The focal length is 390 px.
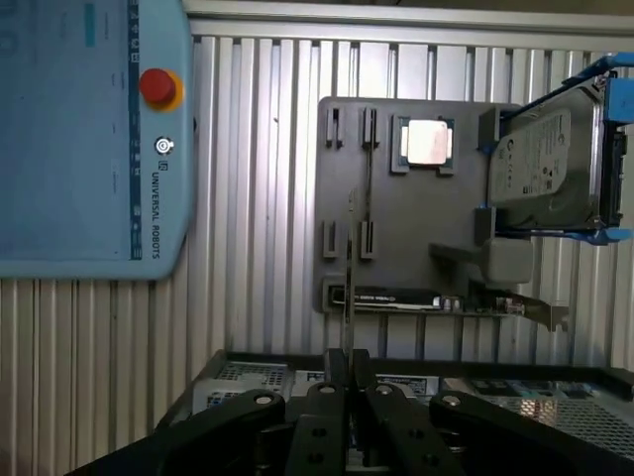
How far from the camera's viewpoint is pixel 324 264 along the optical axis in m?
0.395

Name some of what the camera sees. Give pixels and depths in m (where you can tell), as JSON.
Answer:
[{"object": "processor chip", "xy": [428, 143], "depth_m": 0.376}, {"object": "hard drive", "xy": [545, 168], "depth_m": 0.296}, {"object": "slatted table", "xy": [258, 199], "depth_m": 0.398}, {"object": "holder block", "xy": [397, 239], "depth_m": 0.393}, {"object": "ram", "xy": [347, 279]}, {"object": "metal bracket", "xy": [552, 314], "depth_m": 0.277}]

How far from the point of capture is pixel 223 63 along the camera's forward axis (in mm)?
393

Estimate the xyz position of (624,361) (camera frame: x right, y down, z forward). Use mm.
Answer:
(322, 124, 403)

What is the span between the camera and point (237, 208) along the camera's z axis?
1.303 ft

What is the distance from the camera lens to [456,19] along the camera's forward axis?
15.39 inches

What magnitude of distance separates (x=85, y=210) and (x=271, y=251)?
18.0 cm

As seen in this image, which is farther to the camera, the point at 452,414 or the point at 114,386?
the point at 114,386

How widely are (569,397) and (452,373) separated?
10.2cm

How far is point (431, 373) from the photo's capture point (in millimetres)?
389

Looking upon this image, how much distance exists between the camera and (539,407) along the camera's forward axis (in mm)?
332

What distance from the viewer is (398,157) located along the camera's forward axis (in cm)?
38.1

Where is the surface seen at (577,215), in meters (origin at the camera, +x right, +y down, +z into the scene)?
(0.177, -0.018, 0.261)

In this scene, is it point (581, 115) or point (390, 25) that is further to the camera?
point (390, 25)

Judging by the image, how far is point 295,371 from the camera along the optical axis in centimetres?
38.9

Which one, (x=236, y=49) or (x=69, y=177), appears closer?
(x=69, y=177)

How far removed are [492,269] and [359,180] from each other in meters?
0.172

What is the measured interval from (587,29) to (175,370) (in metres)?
0.549
